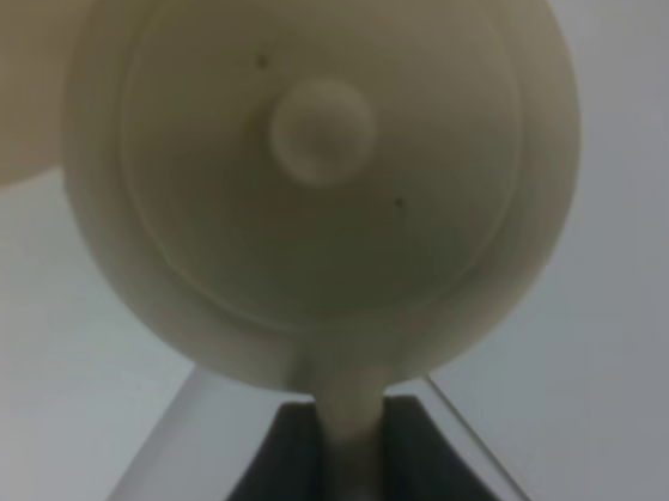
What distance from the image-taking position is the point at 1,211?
250mm

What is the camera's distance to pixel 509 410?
344mm

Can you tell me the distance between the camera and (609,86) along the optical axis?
29.6 centimetres

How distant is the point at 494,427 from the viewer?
1.148 feet

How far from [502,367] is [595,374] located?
0.145ft

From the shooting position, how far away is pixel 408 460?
3.67 inches

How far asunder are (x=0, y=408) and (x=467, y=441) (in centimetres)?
23.2

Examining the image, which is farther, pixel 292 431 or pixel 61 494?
pixel 61 494

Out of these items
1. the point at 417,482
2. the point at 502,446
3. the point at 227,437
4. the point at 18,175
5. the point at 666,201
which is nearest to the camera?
the point at 417,482

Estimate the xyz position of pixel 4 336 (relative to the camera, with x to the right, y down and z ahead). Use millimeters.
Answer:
(-144, 37, 312)

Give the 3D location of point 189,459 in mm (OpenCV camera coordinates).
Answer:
(-100, 144, 495)

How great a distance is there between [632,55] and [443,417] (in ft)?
0.62

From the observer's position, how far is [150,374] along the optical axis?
438 mm

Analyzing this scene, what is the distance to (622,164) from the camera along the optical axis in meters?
0.30

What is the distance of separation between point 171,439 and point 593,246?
0.32m

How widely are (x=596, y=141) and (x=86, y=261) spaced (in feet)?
0.72

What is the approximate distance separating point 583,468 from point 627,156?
136 mm

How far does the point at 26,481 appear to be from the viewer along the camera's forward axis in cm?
43.9

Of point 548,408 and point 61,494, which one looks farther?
point 61,494

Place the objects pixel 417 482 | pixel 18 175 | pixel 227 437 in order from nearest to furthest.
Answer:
pixel 417 482 → pixel 18 175 → pixel 227 437

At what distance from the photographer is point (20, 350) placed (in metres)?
0.33

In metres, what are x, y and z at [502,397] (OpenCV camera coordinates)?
(0.079, 0.070, 0.346)

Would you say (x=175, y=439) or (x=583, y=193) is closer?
(x=583, y=193)
